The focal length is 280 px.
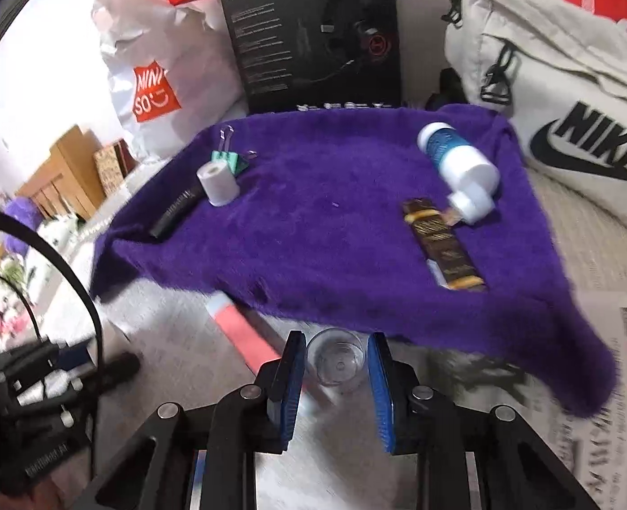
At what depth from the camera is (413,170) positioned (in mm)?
213

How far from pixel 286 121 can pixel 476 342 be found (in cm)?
27.4

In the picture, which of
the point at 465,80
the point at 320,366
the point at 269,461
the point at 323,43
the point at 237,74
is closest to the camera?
the point at 269,461

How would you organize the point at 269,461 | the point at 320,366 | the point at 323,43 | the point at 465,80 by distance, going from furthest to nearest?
the point at 323,43, the point at 465,80, the point at 320,366, the point at 269,461

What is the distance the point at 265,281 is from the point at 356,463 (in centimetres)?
9.2

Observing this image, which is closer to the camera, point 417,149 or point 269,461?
point 269,461

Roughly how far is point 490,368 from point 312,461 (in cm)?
9.5

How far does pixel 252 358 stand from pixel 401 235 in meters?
0.114

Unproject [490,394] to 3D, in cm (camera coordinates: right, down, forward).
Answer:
(8.1, 6.5, 9.7)

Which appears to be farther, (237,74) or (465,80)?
(237,74)

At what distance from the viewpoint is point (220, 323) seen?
0.470 feet

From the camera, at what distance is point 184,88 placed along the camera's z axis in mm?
278

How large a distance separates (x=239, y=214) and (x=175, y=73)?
22.2cm

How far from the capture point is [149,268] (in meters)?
0.173

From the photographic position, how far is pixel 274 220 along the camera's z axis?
0.202m

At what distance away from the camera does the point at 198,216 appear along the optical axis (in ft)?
0.759

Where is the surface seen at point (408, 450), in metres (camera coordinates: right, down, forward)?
(0.026, 0.055, 0.060)

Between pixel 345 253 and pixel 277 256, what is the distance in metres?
0.044

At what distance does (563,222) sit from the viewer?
0.499ft

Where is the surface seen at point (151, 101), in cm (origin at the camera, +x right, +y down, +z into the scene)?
(-21.7, -20.3, 27.7)

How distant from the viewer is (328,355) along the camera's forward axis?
13.0 cm

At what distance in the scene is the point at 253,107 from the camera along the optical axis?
34.6cm

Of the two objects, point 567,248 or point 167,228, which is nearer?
point 567,248
